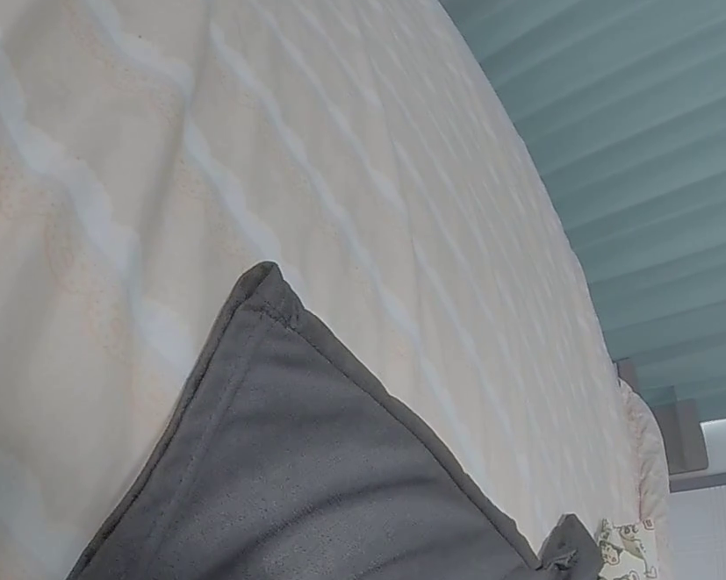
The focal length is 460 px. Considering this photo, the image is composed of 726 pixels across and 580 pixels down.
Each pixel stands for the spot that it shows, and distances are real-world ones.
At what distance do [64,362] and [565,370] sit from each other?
0.731m

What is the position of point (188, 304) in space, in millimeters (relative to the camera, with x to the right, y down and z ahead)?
(-64, 4, 162)

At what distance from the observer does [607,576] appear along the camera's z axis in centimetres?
58.1

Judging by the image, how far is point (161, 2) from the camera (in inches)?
8.34

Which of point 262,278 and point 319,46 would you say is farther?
point 319,46

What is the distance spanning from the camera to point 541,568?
38.3 cm

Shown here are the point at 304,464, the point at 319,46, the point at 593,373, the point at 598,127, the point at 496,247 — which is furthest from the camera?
the point at 598,127

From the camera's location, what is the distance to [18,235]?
113 mm

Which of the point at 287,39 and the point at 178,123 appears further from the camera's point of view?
the point at 287,39

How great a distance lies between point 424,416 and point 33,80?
267 millimetres

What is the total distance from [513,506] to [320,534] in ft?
0.884

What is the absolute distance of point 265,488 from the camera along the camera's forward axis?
0.155 m

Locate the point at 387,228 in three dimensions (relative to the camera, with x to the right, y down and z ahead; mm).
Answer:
(17, -42, 323)

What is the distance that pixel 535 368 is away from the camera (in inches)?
21.65

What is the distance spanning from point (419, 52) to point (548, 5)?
93.5cm

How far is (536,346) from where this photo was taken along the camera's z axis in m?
0.584

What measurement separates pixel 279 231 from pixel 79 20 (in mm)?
135

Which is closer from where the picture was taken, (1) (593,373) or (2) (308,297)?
(2) (308,297)

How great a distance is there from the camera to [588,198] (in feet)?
4.937

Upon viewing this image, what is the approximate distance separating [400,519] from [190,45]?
26.3cm

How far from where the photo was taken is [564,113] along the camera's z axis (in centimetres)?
140.5

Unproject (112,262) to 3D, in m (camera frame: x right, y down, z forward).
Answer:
(-0.081, -0.011, 0.136)

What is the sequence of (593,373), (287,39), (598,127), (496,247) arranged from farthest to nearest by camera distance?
(598,127) → (593,373) → (496,247) → (287,39)
